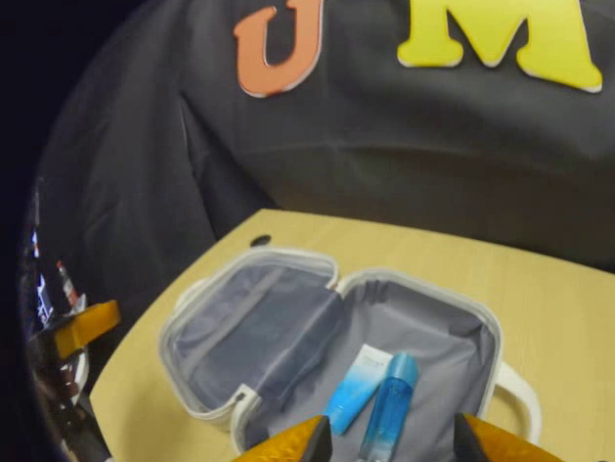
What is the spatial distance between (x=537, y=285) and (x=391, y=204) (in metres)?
0.37

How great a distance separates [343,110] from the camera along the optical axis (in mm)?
614

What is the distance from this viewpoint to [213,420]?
25.9 centimetres

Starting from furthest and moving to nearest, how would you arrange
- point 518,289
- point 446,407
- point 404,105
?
1. point 404,105
2. point 518,289
3. point 446,407

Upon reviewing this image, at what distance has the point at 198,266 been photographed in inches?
25.35

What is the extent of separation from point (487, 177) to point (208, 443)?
0.66 metres

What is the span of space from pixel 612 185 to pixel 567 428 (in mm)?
468

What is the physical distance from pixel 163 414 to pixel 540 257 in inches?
28.98

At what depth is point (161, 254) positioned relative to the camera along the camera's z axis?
0.81m

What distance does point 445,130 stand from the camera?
1.682 ft

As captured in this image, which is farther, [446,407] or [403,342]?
[403,342]

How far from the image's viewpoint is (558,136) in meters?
0.37

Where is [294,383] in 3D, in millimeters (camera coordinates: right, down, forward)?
(-23, 184, 298)

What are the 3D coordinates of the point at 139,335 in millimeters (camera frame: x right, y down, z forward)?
(-335, 193, 488)

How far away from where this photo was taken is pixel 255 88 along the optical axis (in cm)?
70.5

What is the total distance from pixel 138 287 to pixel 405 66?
85.8cm

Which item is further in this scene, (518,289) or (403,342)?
(518,289)

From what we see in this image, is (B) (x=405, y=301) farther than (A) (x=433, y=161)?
No

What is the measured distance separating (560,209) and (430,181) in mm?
271

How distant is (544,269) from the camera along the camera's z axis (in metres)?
0.45

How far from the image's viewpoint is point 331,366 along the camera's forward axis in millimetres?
332

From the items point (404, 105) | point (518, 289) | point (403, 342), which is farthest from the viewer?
point (404, 105)

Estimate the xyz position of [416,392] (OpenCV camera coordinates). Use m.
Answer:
(0.110, 0.199, 0.274)
